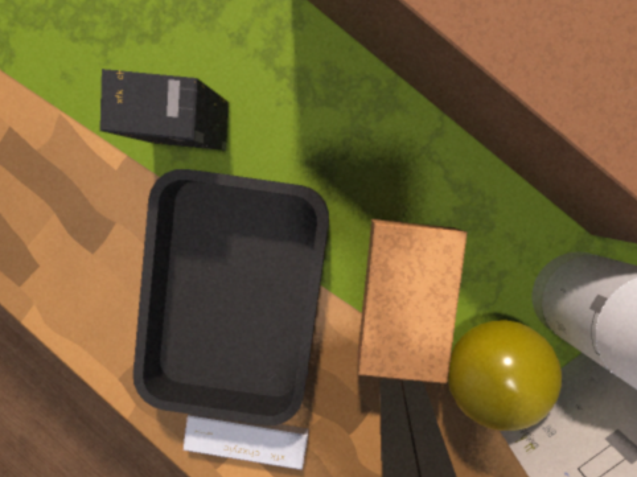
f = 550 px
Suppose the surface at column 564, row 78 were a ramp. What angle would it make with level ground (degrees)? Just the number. 0
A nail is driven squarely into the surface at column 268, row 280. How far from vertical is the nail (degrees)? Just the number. 0
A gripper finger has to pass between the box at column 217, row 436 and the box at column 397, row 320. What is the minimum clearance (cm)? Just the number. 4.9
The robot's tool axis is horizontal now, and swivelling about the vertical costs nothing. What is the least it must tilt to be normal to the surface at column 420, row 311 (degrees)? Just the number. 90
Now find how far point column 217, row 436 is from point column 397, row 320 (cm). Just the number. 11.8
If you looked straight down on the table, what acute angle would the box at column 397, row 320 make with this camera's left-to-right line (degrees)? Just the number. 85
